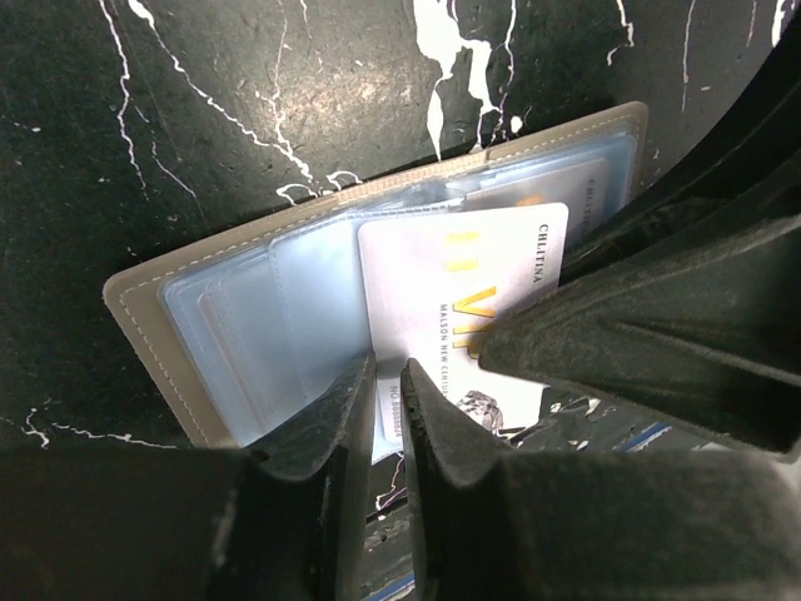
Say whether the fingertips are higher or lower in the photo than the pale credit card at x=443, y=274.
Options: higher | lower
lower
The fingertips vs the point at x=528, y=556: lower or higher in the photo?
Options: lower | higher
higher
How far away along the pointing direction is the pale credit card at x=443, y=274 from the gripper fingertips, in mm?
11 millimetres
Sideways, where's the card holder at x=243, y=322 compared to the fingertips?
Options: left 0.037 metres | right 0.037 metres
left 0.037 metres
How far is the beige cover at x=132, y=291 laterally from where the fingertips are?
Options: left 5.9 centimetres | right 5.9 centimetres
left 5.9 centimetres
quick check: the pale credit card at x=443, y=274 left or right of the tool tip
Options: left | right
right
